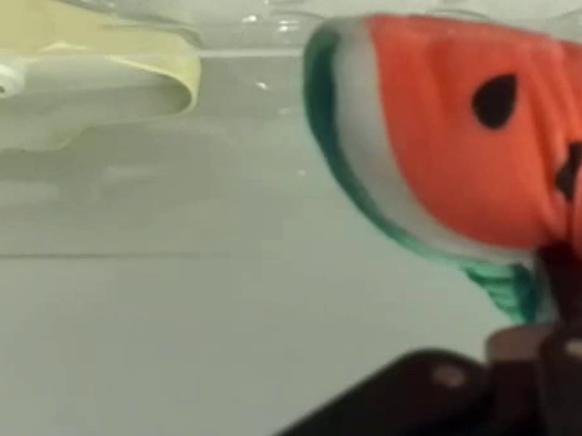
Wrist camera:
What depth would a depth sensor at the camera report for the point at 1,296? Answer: 351 millimetres
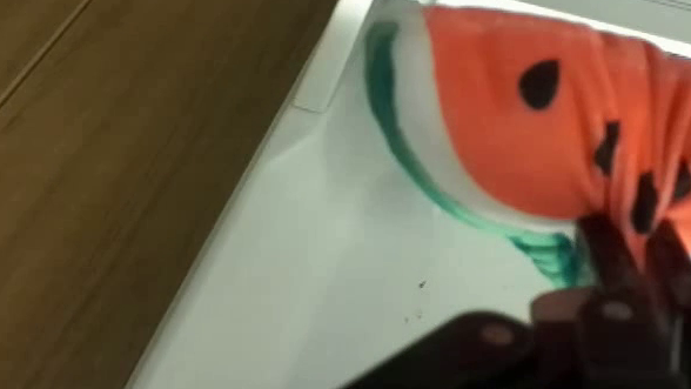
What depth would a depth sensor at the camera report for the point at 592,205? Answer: 156 millimetres
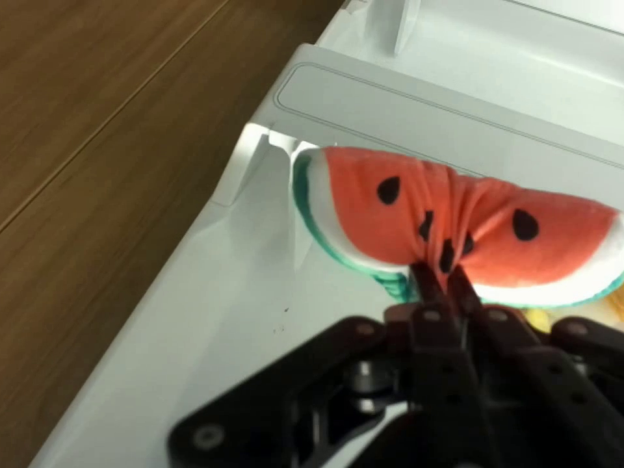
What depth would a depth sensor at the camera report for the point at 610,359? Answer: 105 millimetres
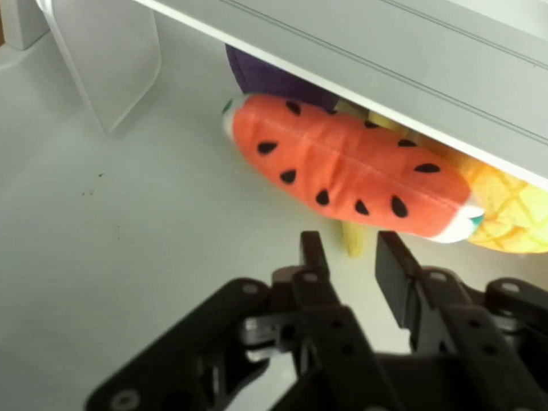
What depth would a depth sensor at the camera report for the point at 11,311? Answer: 284 millimetres
